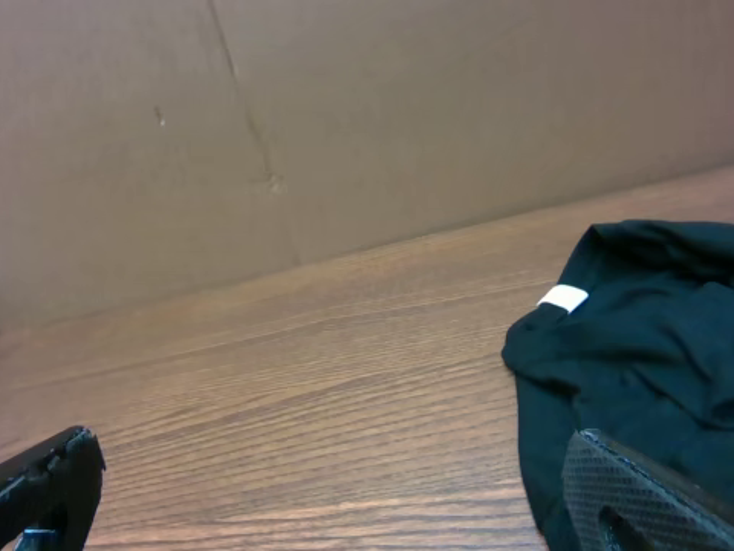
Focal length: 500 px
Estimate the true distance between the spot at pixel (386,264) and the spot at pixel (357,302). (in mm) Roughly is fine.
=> 84 mm
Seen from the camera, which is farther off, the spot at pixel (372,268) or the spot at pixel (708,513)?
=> the spot at pixel (372,268)
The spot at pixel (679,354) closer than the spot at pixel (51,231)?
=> yes
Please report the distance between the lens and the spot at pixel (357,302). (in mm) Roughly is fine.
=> 523 mm
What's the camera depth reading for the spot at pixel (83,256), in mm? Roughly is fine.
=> 638 mm
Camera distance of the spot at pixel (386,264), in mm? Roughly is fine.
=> 589 mm
